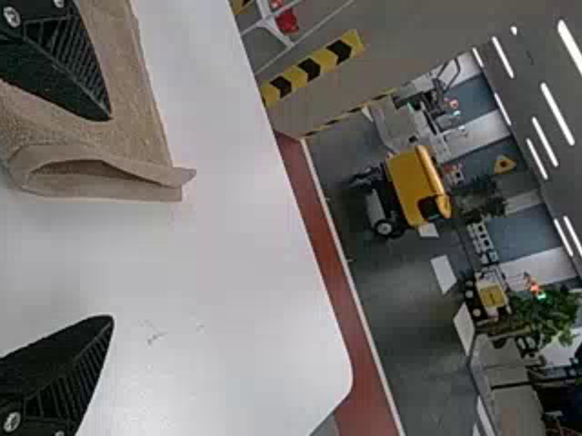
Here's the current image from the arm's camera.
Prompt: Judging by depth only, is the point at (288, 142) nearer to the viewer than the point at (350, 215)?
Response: yes

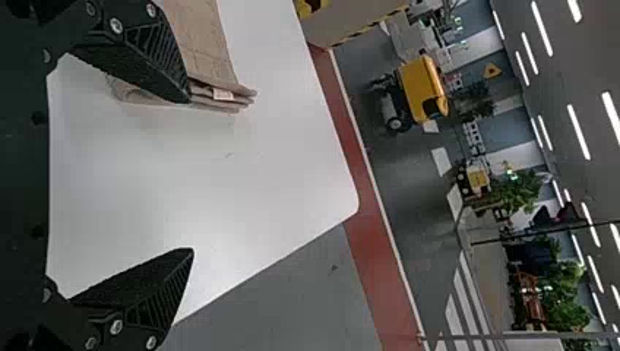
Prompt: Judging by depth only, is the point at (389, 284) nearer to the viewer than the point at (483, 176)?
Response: yes

